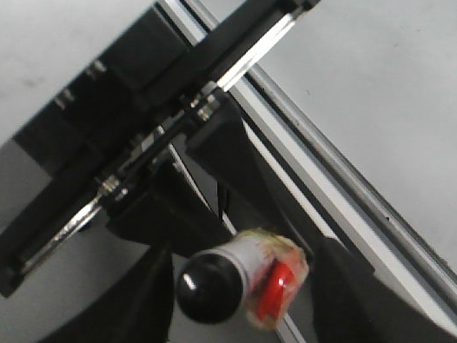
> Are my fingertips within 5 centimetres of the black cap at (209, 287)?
yes
